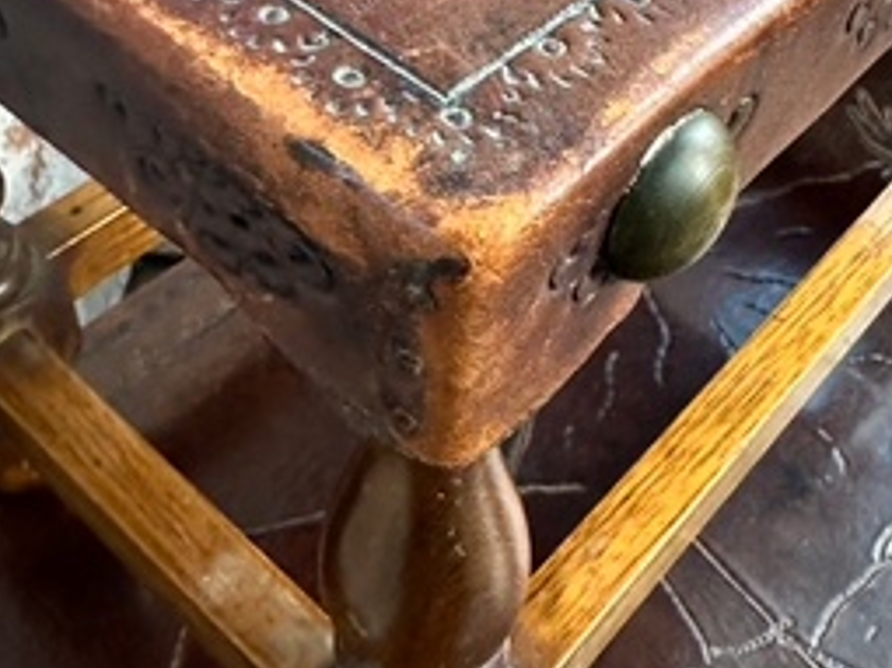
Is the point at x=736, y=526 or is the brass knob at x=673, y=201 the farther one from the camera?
the point at x=736, y=526

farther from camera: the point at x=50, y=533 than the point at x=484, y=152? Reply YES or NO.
YES

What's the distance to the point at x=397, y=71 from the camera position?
38.3 centimeters

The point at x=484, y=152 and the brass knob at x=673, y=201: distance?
4.2 centimeters

